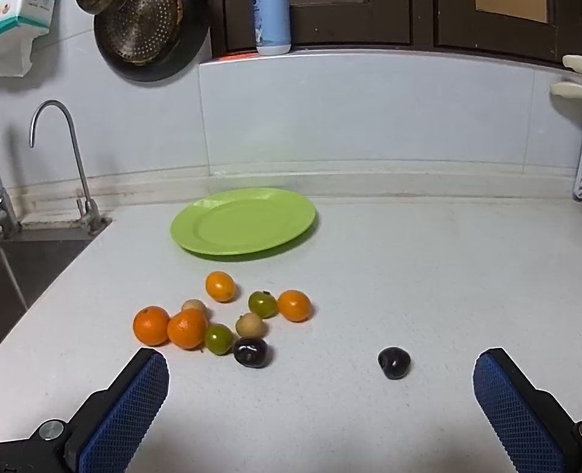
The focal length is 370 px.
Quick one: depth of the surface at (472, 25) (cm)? 53.6 cm
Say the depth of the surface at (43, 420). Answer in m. 0.256 m
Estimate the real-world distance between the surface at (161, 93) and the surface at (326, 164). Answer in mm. 322 mm
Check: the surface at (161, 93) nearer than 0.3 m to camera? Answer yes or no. no
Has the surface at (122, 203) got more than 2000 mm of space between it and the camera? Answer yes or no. no
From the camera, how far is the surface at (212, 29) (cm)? 59.3 cm
